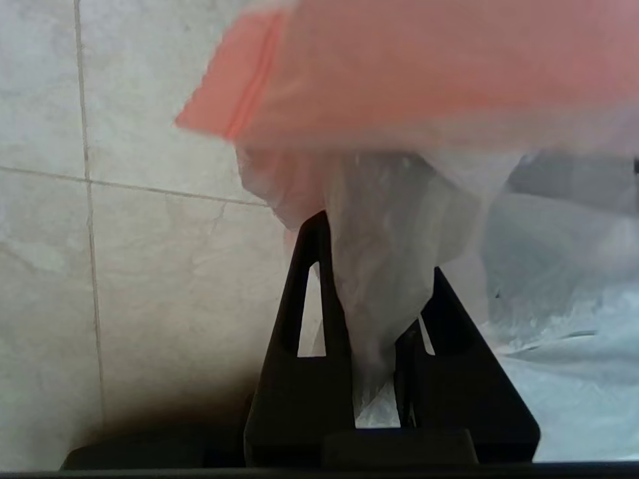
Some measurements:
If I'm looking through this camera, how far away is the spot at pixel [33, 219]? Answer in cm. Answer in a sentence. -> Relative to the camera, the spot at pixel [33, 219] sits at a depth of 38.2cm.
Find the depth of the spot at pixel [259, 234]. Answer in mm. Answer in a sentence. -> The spot at pixel [259, 234] appears at a camera distance of 420mm.
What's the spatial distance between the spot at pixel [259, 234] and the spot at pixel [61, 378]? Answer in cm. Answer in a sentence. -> The 3D distance between the spot at pixel [259, 234] and the spot at pixel [61, 378] comes to 30.2cm.
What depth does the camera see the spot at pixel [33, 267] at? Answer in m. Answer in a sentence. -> The camera sees the spot at pixel [33, 267] at a depth of 0.410m.
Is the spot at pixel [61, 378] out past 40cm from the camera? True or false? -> True.
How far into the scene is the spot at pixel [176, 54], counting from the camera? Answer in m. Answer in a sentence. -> The estimated depth of the spot at pixel [176, 54] from the camera is 0.323m.
